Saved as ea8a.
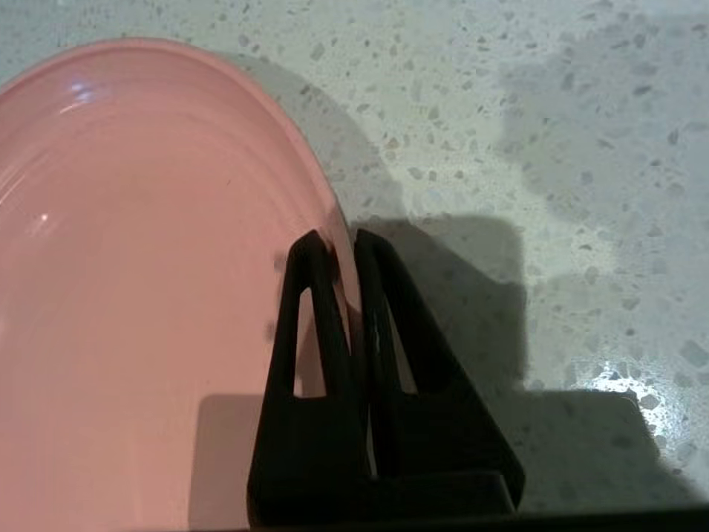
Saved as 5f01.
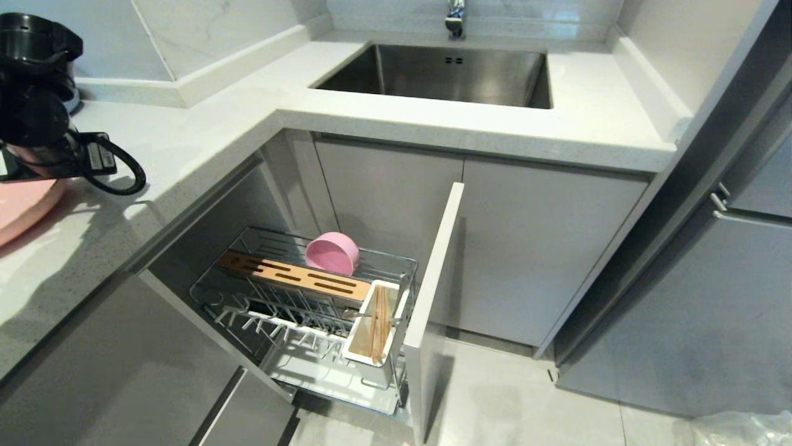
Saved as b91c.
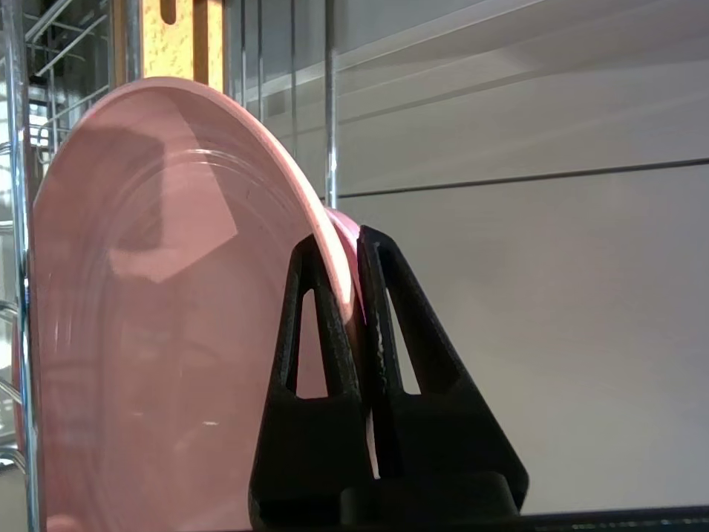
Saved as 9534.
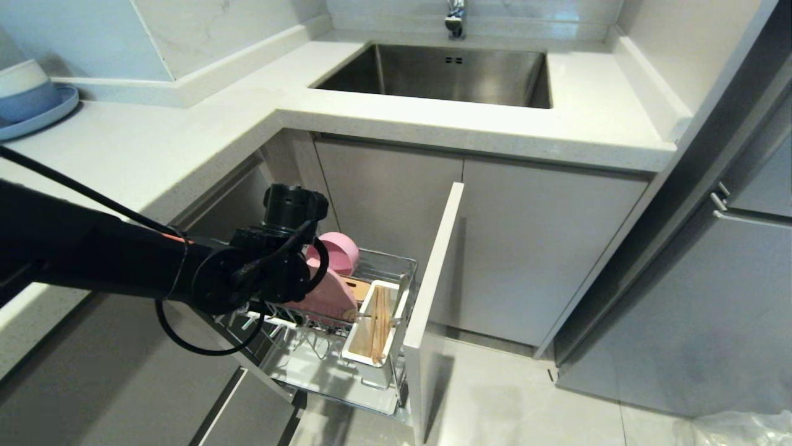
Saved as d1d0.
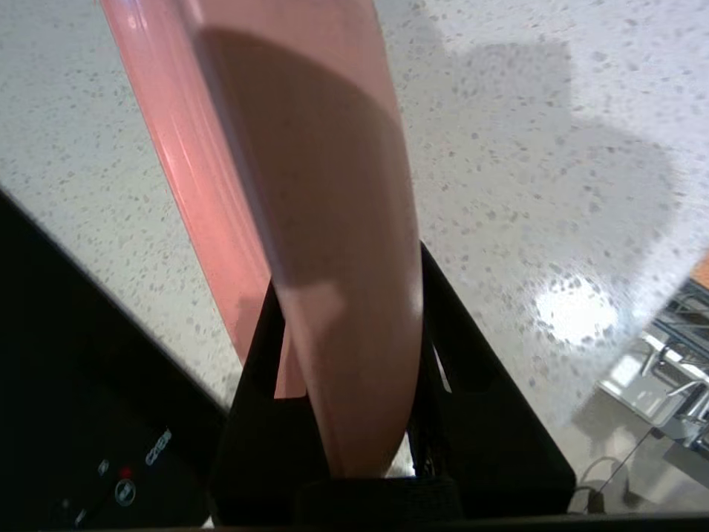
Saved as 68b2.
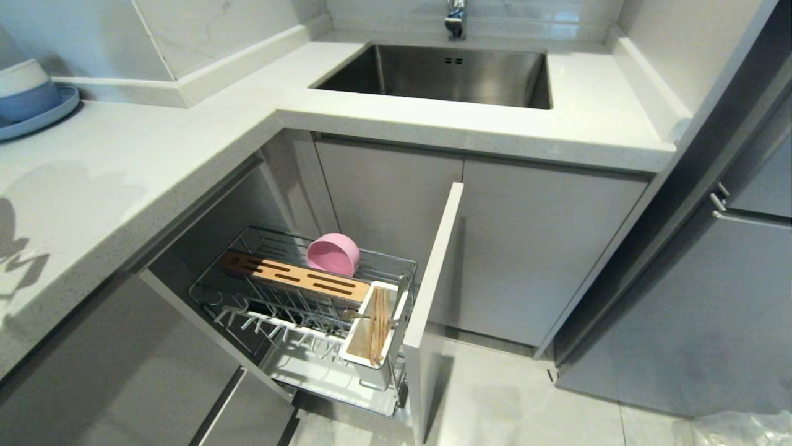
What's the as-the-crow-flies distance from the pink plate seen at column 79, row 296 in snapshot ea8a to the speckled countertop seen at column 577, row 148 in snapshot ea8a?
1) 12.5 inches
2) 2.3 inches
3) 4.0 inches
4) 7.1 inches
4

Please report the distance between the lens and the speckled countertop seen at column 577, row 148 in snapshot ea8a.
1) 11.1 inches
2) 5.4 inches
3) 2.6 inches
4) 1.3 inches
2

